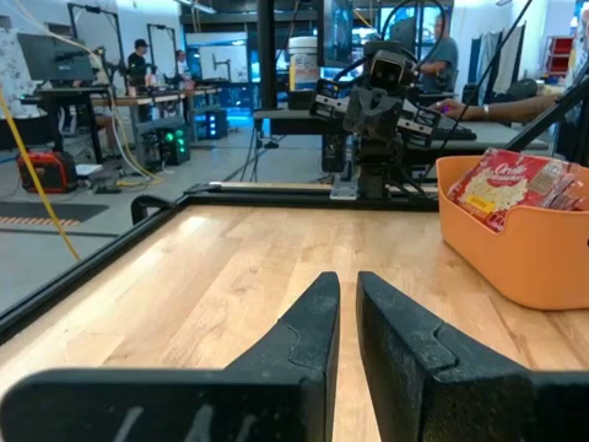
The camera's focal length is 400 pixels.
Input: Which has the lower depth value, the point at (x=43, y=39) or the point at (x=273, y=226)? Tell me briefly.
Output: It looks like the point at (x=273, y=226) is nearer.
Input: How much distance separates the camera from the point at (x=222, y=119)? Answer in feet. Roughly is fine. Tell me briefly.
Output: Approximately 19 ft.
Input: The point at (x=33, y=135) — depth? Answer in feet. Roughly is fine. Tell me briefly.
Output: 15 ft, roughly.
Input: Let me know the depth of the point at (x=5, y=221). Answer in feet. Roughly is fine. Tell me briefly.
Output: The point at (x=5, y=221) sits about 11 ft away.
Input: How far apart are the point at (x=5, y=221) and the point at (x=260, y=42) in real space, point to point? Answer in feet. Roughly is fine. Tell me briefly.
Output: My estimate is 10 ft.
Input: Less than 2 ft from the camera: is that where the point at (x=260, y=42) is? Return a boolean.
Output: False
